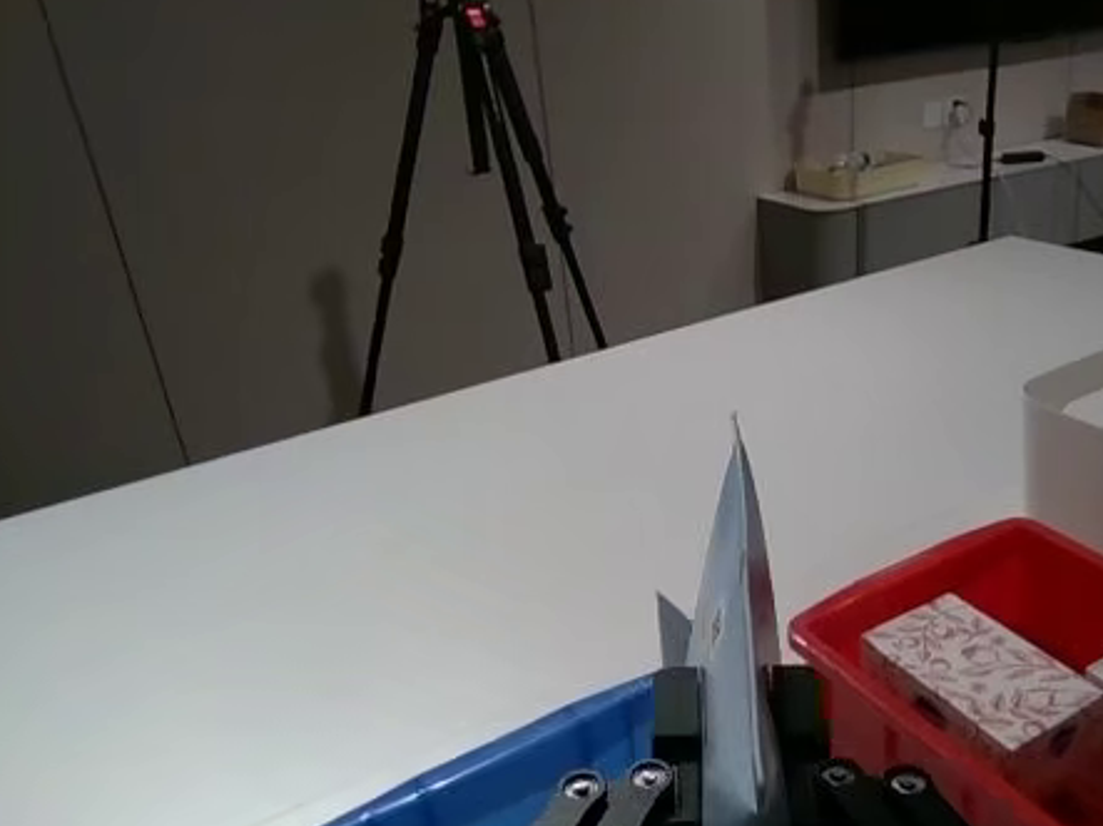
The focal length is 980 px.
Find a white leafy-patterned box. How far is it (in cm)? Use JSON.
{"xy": [1002, 695], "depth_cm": 41.1}
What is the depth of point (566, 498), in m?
0.720
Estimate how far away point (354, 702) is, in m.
0.546
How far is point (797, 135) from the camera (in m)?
2.627
